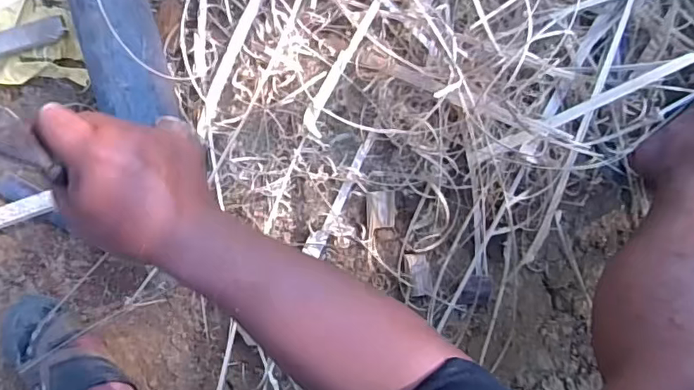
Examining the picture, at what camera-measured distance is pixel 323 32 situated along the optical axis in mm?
698

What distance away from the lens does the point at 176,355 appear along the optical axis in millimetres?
733

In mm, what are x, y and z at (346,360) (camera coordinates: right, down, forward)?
(0, 114, 357)

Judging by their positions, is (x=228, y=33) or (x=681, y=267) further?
(x=228, y=33)

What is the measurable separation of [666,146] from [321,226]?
43.4cm

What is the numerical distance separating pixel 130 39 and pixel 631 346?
610 millimetres

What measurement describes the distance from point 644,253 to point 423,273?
0.279m

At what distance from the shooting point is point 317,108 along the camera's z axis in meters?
0.653

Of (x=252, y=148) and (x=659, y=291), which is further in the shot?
(x=252, y=148)

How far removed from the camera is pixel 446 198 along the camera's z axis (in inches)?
26.94

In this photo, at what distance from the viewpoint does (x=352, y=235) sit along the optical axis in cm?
68.9

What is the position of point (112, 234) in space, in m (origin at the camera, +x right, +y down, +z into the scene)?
(-0.152, 0.026, 0.344)

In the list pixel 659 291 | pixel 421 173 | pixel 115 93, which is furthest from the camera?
pixel 421 173

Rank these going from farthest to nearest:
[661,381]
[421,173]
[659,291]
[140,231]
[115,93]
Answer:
[421,173] > [115,93] > [659,291] > [661,381] > [140,231]

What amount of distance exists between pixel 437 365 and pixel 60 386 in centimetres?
57.8

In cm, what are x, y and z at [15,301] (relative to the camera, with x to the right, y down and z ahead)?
(-45.8, 14.9, 73.6)

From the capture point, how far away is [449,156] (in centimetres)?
66.9

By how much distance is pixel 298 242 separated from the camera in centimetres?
71.0

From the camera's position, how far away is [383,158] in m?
0.700

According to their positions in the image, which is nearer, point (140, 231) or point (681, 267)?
point (140, 231)

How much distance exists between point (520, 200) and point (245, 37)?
0.412 metres

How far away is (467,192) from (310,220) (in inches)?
8.30

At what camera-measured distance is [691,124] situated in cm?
59.8
